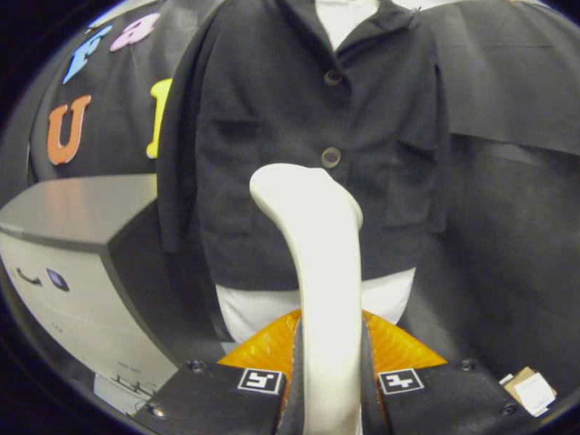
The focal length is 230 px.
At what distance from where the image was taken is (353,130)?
262 millimetres

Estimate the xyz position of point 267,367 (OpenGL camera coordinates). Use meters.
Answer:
(-0.014, -0.072, -0.078)

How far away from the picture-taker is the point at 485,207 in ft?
1.417

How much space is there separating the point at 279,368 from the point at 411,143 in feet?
1.096

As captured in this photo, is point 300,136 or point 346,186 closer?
point 300,136

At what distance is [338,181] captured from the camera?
10.75 inches

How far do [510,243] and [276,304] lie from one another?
21.55 inches

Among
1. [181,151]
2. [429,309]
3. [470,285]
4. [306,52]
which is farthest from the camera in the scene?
[429,309]

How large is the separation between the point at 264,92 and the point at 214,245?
0.215 m

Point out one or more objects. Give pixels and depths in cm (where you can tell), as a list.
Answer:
- white garment steamer [319, 243]
- white hanger form [341, 7]
- black buttoned jacket [302, 121]: 24.7 cm

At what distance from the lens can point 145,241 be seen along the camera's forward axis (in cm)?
27.8

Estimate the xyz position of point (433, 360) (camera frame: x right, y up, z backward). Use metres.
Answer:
(0.058, -0.073, -0.067)

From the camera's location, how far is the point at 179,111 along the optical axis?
0.861ft

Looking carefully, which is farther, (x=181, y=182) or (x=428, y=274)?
(x=428, y=274)

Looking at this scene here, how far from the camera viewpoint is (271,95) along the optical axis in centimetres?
23.2

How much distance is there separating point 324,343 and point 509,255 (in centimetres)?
57.6

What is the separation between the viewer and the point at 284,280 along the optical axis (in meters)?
0.290

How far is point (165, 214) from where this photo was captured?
11.84 inches
